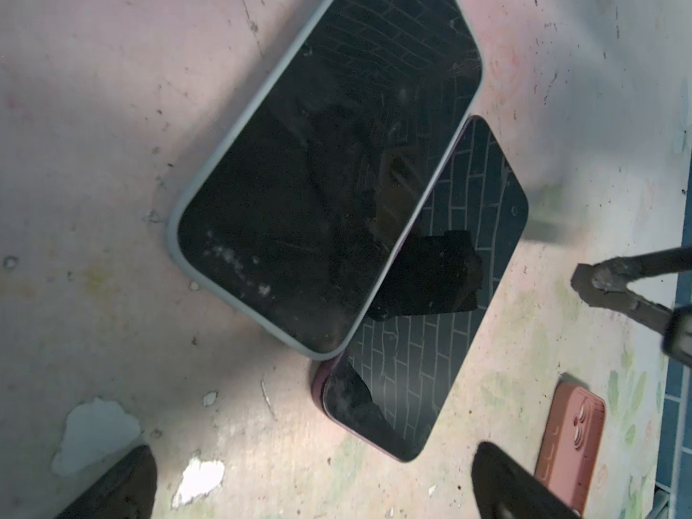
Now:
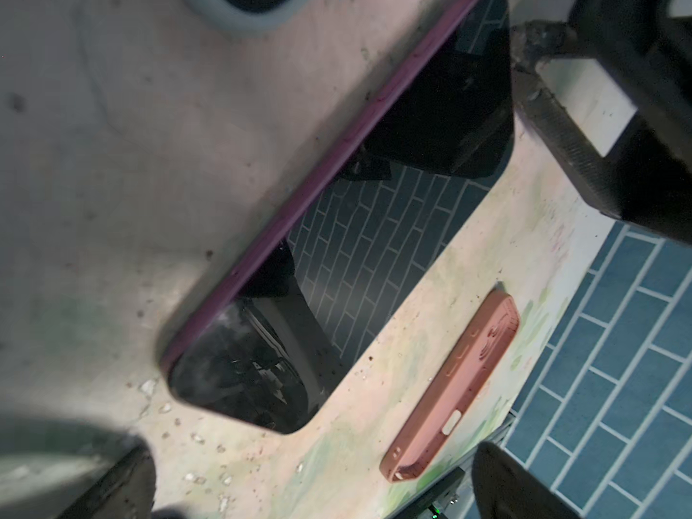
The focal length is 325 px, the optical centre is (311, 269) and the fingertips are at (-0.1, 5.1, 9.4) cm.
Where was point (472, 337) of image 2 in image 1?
[554, 435]
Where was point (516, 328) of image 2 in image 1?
[602, 408]
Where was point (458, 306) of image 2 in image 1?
[527, 412]
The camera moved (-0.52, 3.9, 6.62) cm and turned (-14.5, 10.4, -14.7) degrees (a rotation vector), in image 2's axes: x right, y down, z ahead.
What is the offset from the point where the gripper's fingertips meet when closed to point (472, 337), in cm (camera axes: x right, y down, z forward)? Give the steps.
Same point in image 1: (554, 435)
Lens distortion: small, but non-square pixels can throw off triangulation
Depth ≈ 22.2 cm
Right of the camera ≈ 11.0 cm
Down from the camera ≈ 4.3 cm
From the fingertips = (right, down, depth) - fingertips = (11.0, 4.3, 22.2) - (-0.1, 5.1, 9.4) = (11.1, -0.8, 12.8) cm
Between the fingers? no
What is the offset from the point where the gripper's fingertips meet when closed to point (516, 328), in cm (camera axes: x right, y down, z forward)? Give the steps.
Same point in image 1: (602, 408)
Lens distortion: small, but non-square pixels can throw off triangulation
Depth ≈ 26.8 cm
Right of the camera ≈ 16.9 cm
Down from the camera ≈ 4.5 cm
From the fingertips = (right, down, depth) - fingertips = (16.9, 4.5, 26.8) - (-0.1, 5.1, 9.4) = (17.0, -0.6, 17.4) cm
Between the fingers? no
